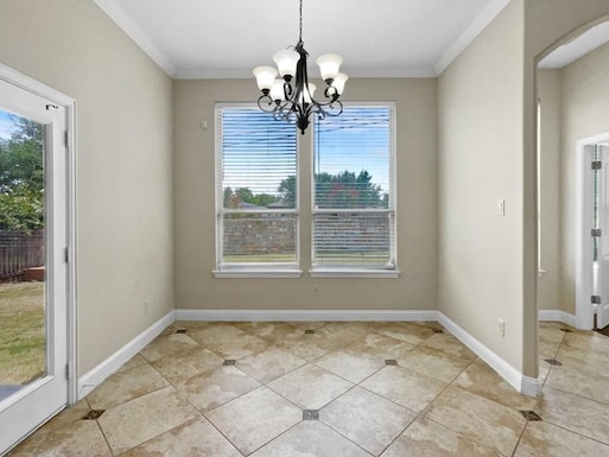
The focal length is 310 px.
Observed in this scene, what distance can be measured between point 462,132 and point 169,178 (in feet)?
10.6

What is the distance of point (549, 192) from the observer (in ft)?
12.1

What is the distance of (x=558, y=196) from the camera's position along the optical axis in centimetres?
366

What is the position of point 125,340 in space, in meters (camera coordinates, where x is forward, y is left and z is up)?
(2.76, 1.61, -1.00)

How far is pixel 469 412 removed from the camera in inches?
80.2

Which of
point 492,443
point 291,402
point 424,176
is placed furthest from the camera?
point 424,176

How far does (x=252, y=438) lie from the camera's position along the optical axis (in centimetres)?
180

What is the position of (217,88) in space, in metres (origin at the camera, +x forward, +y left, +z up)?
(3.67, 1.03, 1.66)

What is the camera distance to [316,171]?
3.76m

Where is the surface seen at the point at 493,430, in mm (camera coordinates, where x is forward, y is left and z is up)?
(1869, -1146, -1225)

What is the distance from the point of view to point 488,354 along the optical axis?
2.68 m

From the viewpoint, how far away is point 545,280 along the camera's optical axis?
12.2ft

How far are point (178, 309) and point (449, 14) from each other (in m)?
4.12

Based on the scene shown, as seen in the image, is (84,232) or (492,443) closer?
(492,443)

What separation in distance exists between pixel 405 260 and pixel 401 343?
1014 millimetres

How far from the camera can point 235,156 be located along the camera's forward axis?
3781mm

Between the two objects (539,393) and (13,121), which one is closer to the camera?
(13,121)

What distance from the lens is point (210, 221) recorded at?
374 centimetres

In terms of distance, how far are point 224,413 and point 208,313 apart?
6.04ft

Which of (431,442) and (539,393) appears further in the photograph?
(539,393)

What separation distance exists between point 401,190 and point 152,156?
2.80 metres

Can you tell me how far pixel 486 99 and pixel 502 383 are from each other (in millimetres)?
2347

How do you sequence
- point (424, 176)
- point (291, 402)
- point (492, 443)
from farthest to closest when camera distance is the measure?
point (424, 176)
point (291, 402)
point (492, 443)
